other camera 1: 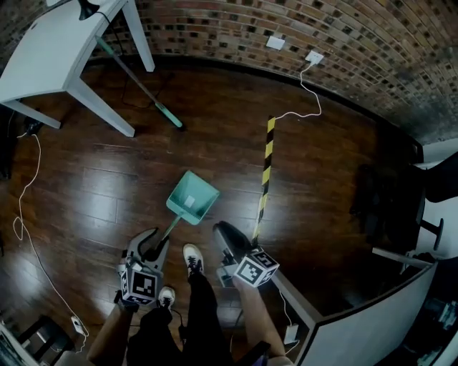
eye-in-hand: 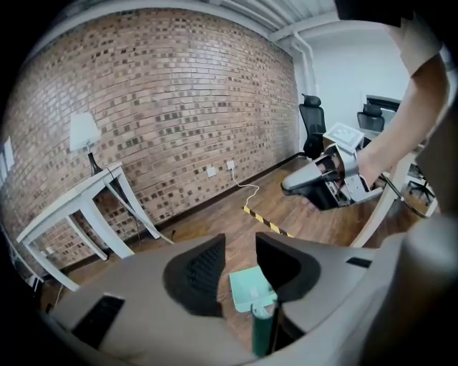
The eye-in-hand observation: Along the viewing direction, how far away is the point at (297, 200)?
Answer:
1020 millimeters
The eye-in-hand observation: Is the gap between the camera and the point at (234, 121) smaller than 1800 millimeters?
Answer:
Yes
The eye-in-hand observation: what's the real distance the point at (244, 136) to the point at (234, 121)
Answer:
229 millimeters
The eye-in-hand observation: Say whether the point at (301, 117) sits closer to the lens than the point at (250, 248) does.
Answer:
No
